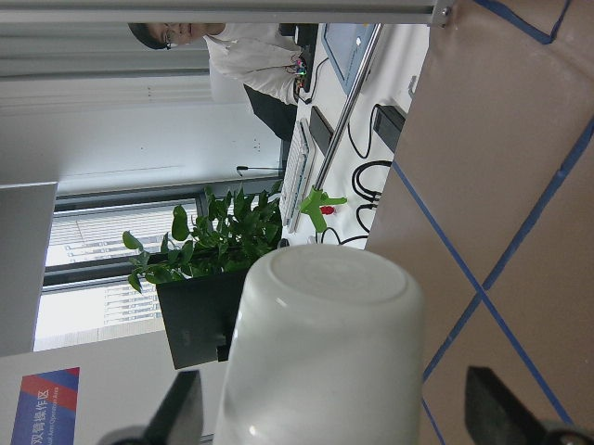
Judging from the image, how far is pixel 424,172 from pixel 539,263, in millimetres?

around 200 millimetres

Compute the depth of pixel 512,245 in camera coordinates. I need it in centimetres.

around 42.5 centimetres

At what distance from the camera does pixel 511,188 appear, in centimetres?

around 41.7 centimetres

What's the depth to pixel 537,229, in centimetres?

around 39.2 centimetres

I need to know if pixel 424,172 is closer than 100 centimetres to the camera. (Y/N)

Y

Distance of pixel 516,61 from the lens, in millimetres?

around 391 millimetres

